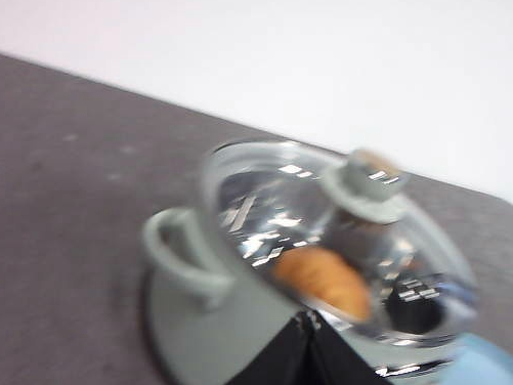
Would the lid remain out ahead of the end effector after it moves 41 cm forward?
No
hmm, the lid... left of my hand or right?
Right
